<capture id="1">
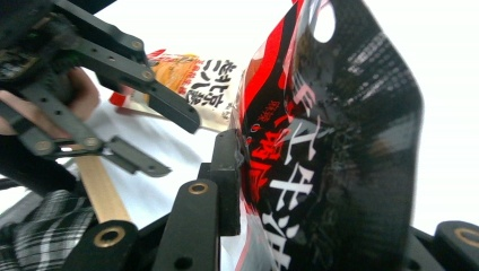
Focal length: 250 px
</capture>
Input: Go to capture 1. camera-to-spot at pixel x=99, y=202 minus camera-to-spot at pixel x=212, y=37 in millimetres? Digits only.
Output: -76
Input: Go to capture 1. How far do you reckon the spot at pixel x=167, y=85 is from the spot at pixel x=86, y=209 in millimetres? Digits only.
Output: 182
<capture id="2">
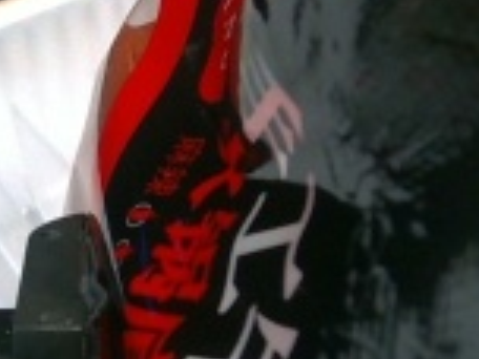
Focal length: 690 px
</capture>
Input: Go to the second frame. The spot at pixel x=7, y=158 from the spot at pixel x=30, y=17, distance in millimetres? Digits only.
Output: 62
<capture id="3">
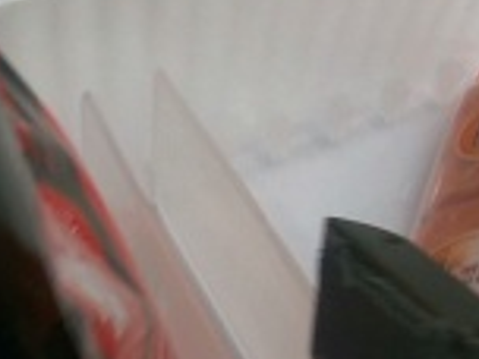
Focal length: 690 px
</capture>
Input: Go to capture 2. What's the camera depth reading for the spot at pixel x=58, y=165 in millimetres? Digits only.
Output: 300
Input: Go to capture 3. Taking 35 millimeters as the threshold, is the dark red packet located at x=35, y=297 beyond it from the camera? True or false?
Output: true
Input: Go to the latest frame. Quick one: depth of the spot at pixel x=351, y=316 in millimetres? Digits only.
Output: 91
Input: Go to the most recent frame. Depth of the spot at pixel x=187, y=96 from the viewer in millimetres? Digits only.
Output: 223
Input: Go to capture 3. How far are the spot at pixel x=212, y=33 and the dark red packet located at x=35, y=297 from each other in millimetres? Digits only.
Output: 158
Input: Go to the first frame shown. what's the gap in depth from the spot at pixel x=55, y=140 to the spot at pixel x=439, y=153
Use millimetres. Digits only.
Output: 27
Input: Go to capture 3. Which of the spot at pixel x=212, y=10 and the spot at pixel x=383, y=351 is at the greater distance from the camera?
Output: spot at pixel x=212, y=10
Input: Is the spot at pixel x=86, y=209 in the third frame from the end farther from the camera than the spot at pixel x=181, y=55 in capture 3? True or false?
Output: true
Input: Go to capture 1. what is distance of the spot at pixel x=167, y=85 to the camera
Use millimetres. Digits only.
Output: 240
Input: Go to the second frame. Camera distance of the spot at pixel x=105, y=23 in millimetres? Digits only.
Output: 297
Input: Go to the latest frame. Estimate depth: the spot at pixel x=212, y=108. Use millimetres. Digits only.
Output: 234
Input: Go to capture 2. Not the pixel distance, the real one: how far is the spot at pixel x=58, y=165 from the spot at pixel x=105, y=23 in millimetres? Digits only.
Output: 65
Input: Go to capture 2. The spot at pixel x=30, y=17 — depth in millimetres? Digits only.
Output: 271
